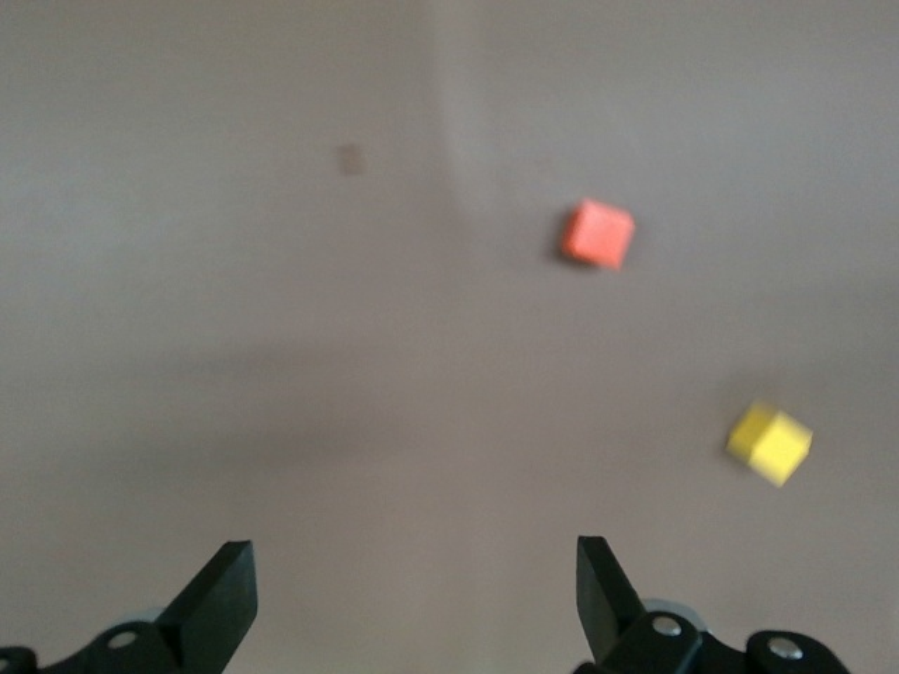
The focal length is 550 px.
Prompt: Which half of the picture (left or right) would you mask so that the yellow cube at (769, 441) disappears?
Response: right

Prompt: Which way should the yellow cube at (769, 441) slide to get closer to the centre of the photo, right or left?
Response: left

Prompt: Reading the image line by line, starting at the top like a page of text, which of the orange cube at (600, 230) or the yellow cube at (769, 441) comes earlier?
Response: the orange cube

